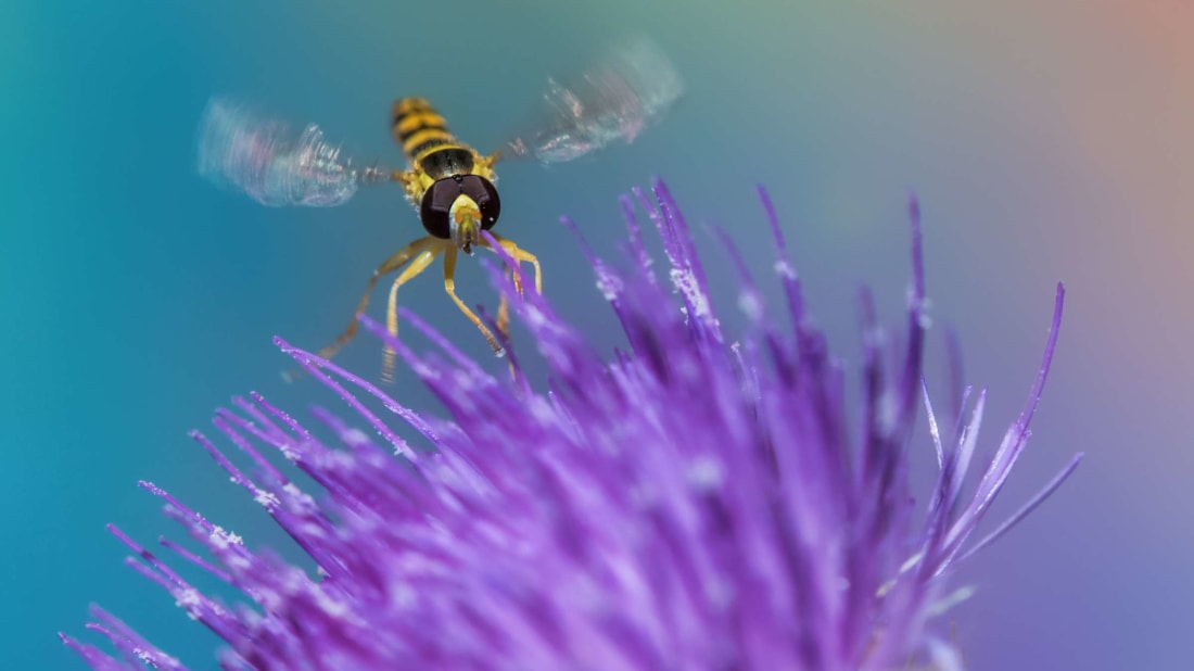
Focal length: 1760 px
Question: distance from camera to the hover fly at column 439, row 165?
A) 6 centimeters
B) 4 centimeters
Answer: A)

